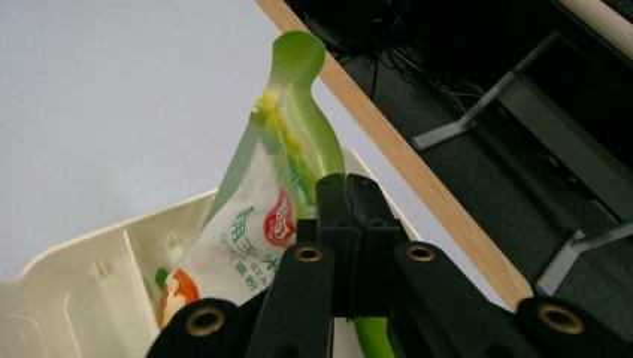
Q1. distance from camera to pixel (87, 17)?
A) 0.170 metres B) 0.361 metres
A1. B

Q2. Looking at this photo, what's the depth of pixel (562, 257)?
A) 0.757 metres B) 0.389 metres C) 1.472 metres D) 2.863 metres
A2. C

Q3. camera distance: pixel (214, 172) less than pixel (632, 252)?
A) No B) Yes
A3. B

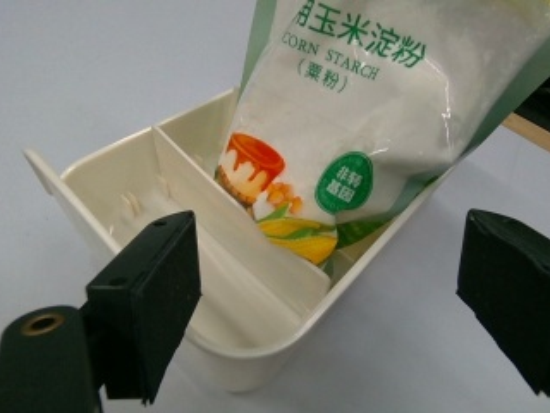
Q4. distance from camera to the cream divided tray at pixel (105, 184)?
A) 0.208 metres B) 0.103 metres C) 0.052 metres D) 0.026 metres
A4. A

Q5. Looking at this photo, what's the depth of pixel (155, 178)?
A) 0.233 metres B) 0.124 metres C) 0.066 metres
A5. A

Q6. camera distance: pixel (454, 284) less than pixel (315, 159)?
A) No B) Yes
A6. A

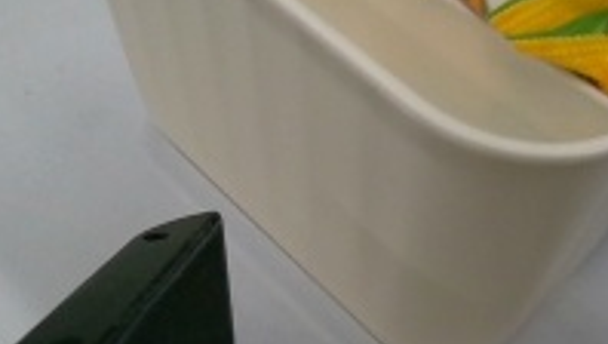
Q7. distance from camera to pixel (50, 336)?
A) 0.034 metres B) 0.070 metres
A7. B

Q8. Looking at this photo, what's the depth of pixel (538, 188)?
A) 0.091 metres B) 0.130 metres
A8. A

